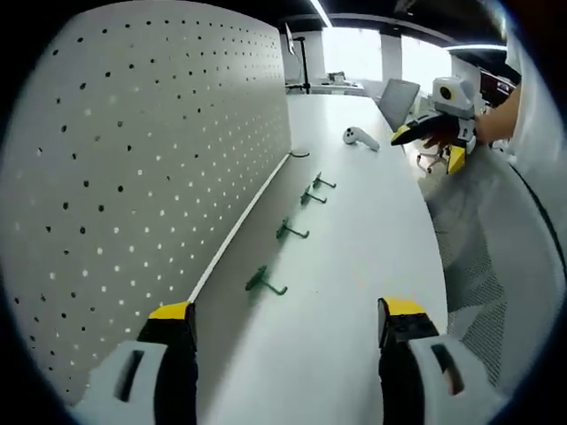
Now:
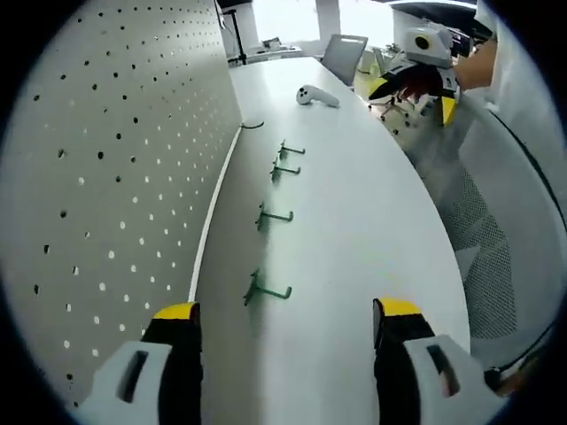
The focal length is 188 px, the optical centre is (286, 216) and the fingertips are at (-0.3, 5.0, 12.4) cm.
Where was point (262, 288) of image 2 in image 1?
[265, 281]
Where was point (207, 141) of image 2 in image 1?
[252, 162]
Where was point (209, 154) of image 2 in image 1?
[249, 176]
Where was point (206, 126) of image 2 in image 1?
[257, 147]
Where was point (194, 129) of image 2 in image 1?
[243, 148]
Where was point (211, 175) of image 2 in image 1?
[246, 194]
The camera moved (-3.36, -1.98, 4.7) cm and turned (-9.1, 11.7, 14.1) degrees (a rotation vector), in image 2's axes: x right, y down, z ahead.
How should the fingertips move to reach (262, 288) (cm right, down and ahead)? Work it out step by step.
In image 1: (265, 281)
Lens distortion: small
Corrected for the turn = (265, 281) rotated by (9.1, -11.7, -14.1) degrees = (240, 259)
Parallax in y = 259 - 288 = -29 px
Pixels from centre = 259 - 216 = 43 px
Depth = (focal length · move down - pixels from centre · move ahead) / parallax = (188 · (-1.98) - 43 · 4.7) / (-29) = (-372.24 - 202.1) / (-29) = -574.34 / (-29) = 19.8 cm
Right of the camera ≈ -2.6 cm
Down from the camera ≈ 8.1 cm
From the fingertips = (right, down, depth) - fingertips = (-2.6, 8.1, 19.8) - (-0.3, 5.0, 12.4) = (-2.3, 3.1, 7.4) cm
Would the fingertips close on that exact spot? no
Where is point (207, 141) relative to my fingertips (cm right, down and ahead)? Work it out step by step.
In image 1: (252, 162)
Lens distortion: too large to triangulate
Depth by eye ≈ 25.6 cm
Right of the camera ≈ -12.2 cm
Down from the camera ≈ -11.7 cm
From the fingertips = (right, down, depth) - fingertips = (-12.2, -11.7, 25.6) - (-0.3, 5.0, 12.4) = (-11.9, -16.7, 13.2) cm
Would the fingertips close on that exact spot? no
